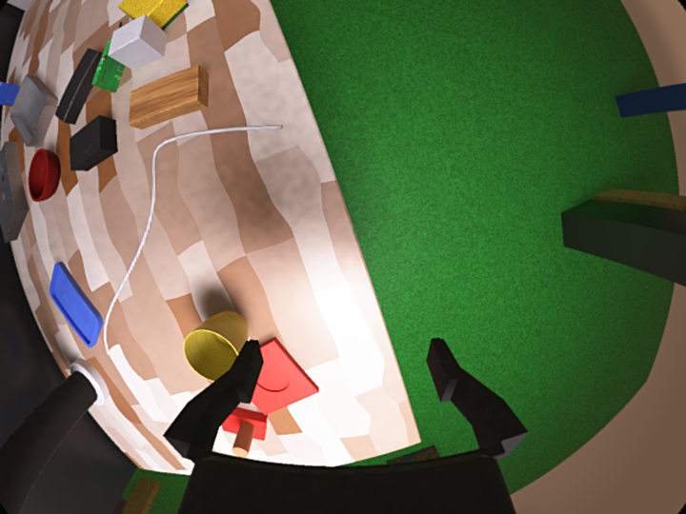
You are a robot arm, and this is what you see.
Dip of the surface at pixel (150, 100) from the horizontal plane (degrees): 0
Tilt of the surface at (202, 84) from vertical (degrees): 1
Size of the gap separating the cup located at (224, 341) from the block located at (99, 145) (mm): 223
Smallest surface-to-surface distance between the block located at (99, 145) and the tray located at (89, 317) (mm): 150
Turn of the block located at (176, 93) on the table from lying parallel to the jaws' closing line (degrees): 4
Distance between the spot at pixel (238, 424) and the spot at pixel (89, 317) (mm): 269
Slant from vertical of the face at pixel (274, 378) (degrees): 90
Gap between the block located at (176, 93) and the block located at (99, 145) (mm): 43
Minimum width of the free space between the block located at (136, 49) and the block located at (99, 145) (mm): 65
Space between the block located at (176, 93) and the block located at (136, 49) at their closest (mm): 47
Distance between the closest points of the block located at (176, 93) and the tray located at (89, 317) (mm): 242
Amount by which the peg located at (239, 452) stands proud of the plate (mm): 46
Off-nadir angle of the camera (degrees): 13
